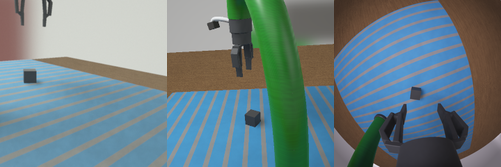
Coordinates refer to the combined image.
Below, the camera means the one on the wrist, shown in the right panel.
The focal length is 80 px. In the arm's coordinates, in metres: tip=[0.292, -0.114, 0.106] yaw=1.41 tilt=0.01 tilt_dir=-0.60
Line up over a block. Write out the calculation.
Block: pixel (415, 93)
Going straight down, the gripper lands at: (419, 85)
Error right in the picture ~ -0.018 m
Error up in the picture ~ -0.022 m
Picture right, in the arm's axes = (cos(yaw), sin(yaw)) = (cos(1.41), sin(1.41)) = (0.160, 0.987)
Picture up, in the arm's axes = (-sin(yaw), cos(yaw)) = (-0.987, 0.160)
Move = error right * picture right + error up * picture up = -0.018 * (0.160, 0.987) + (-0.022) * (-0.987, 0.160) = (0.019, -0.021) m
New position = tip + move = (0.292, -0.114) + (0.019, -0.021) = (0.311, -0.135) m
Distance to move = sqrt(0.019**2 + (-0.021)**2) = 0.028 m
Lined up before the move (within 0.02 m)? 0.028 >= 0.02, so no
